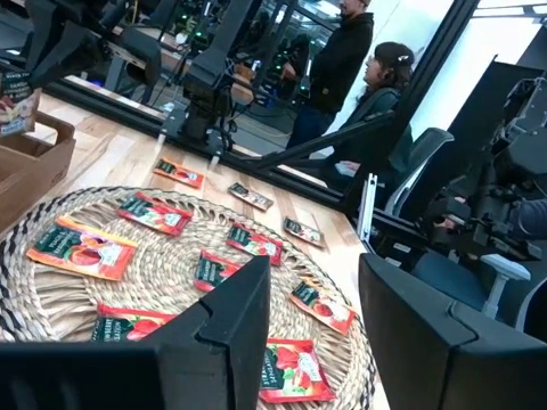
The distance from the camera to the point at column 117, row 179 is 0.506 m.
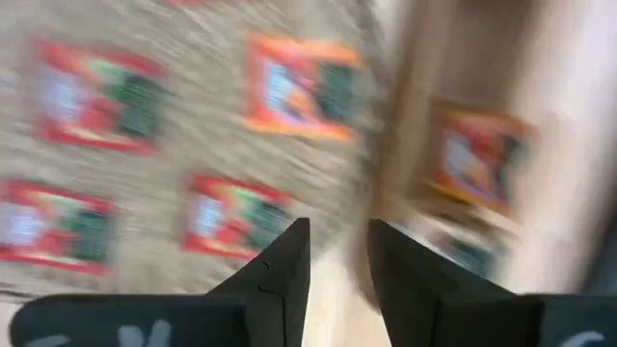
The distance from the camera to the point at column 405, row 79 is 0.231 m.
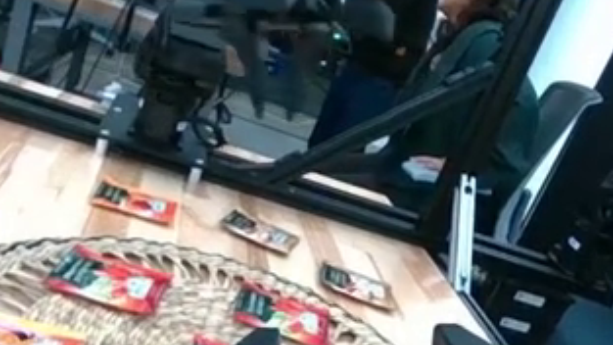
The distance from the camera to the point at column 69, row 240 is 0.482 m.
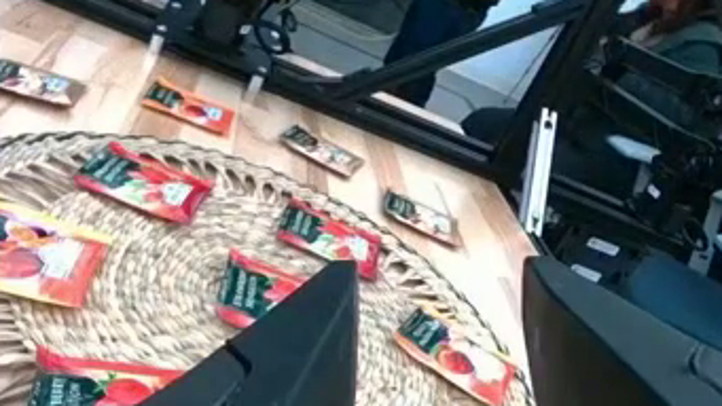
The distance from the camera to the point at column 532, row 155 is 0.775 m.
